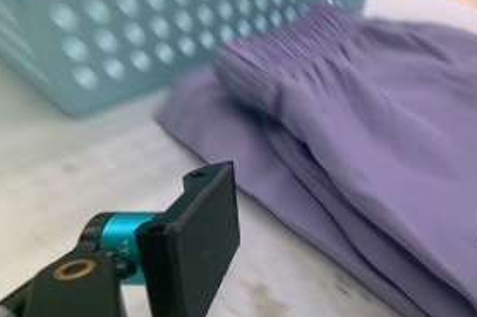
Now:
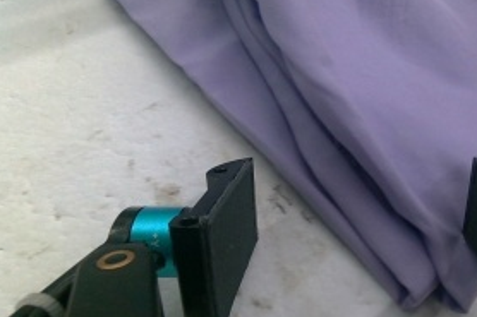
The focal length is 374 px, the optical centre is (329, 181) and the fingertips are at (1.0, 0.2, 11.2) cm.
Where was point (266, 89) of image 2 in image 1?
[319, 205]
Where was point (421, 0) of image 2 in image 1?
[415, 127]
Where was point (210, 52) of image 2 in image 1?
[271, 183]
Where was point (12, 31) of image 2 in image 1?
[124, 184]
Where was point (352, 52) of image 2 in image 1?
[377, 170]
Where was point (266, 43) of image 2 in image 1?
[313, 171]
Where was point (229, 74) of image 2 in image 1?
[288, 197]
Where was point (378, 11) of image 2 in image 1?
[388, 138]
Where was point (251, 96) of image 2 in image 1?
[310, 212]
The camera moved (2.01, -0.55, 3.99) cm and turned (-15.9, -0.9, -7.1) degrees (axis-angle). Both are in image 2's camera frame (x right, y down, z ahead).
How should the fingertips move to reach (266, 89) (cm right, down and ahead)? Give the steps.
In image 1: (319, 205)
Lens distortion: small
With the camera's turn undone = (319, 205) rotated by (15.9, 0.9, 7.1) degrees = (328, 99)
Disparity in x = 328 - 266 = 62 px
Pixels from centre = 328 - 329 = -1 px
Depth = (focal length * move right - pixels from centre * move ahead) / disparity = (374 * 2.01 - (-1) * 3.99) / 62 = (751.74 - (-3.99)) / 62 = 755.73 / 62 = 12.2 cm
Right of the camera = (x - centre x) * depth / focal length = (266 - 329) * 12.2 / 374 = -2.1 cm
Down from the camera = (y - centre y) * depth / focal length = (89 - 181) * 12.2 / 374 = -3.0 cm
From the fingertips = (right, down, depth) - fingertips = (-2.1, -3.0, 12.2) - (1.0, 0.2, 11.2) = (-3.1, -3.2, 1.0) cm
Between the fingers? no
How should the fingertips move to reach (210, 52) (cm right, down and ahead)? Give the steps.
In image 1: (271, 183)
Lens distortion: small
With the camera's turn undone = (271, 183) rotated by (15.9, 0.9, 7.1) degrees = (282, 70)
Disparity in x = 282 - 210 = 72 px
Pixels from centre = 282 - 329 = -47 px
Depth = (focal length * move right - pixels from centre * move ahead) / disparity = (374 * 2.01 - (-47) * 3.99) / 72 = (751.74 - (-187.53)) / 72 = 939.27 / 72 = 13.0 cm
Right of the camera = (x - centre x) * depth / focal length = (210 - 329) * 13.0 / 374 = -4.1 cm
Down from the camera = (y - centre y) * depth / focal length = (52 - 181) * 13.0 / 374 = -4.5 cm
From the fingertips = (right, down, depth) - fingertips = (-4.1, -4.5, 13.0) - (1.0, 0.2, 11.2) = (-5.1, -4.7, 1.8) cm
Between the fingers? no
